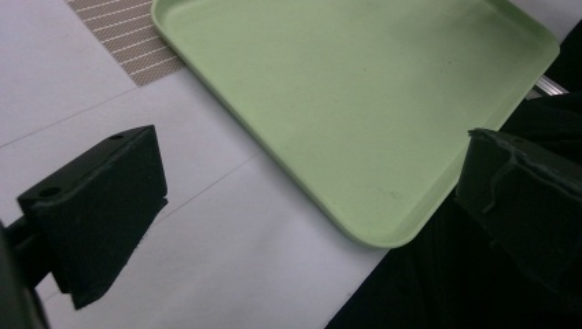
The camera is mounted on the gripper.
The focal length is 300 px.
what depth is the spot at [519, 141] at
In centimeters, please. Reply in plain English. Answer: The spot at [519, 141] is at a depth of 7.5cm.
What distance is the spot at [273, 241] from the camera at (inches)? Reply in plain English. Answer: From where the picture was taken, the spot at [273, 241] is about 7.2in away.
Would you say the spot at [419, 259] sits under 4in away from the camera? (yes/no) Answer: No.
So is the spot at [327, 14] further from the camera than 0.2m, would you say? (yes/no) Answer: Yes.
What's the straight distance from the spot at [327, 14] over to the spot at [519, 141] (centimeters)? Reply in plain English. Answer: The straight-line distance between the spot at [327, 14] and the spot at [519, 141] is 25.9cm.
